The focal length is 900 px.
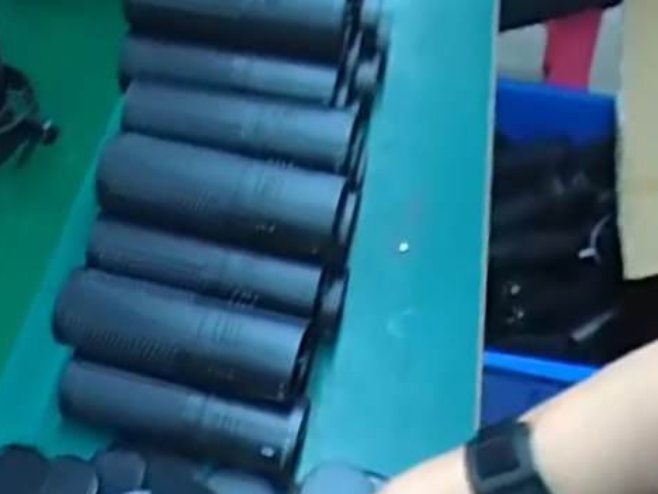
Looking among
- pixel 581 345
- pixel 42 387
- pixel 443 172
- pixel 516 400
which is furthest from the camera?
pixel 581 345

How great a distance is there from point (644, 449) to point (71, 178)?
23.68 inches

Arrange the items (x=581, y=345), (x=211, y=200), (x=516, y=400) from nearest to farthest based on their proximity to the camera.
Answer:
1. (x=211, y=200)
2. (x=516, y=400)
3. (x=581, y=345)

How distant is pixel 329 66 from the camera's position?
662mm

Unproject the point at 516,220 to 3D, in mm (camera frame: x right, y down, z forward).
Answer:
(308, -44, 1485)

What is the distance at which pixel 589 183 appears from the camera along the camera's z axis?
1374mm

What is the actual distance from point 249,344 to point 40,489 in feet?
0.58

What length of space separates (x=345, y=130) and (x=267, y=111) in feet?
0.18

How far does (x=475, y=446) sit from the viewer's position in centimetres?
46.1

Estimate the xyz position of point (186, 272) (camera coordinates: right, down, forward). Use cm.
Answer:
(-9.7, 1.7, 61.1)

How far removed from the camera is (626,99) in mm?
1029

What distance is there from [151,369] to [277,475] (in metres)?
0.11

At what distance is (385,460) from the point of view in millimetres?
663

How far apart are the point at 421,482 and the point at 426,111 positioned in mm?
449

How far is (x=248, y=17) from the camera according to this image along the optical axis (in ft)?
2.18

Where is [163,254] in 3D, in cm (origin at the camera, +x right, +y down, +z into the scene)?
(-11.2, 0.5, 61.0)

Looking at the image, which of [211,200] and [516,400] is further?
[516,400]

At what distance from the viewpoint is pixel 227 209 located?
1.912 feet

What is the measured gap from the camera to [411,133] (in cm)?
82.0

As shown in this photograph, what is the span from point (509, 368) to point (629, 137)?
313 millimetres

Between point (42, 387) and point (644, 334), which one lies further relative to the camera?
point (644, 334)

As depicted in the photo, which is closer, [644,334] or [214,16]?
[214,16]

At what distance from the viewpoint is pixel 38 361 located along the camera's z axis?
647mm
